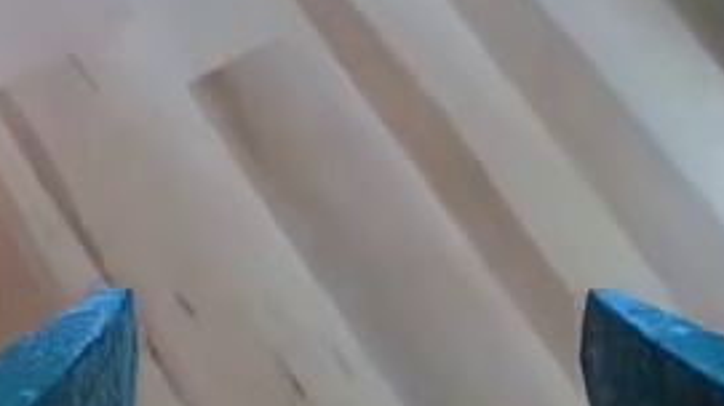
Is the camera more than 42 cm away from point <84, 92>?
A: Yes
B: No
B
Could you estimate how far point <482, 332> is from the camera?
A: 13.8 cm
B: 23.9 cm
B
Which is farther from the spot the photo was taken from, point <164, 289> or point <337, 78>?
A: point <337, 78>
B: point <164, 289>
A
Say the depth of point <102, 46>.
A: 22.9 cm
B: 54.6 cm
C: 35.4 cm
A
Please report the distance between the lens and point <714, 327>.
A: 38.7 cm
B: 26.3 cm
B
